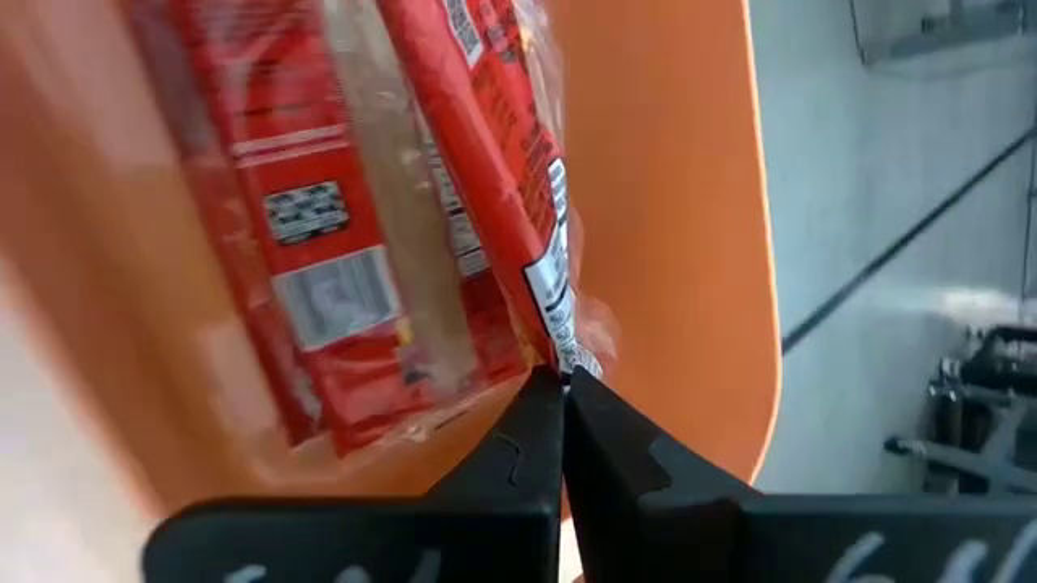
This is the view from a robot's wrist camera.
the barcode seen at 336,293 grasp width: 3.8cm
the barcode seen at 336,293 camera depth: 19.0cm
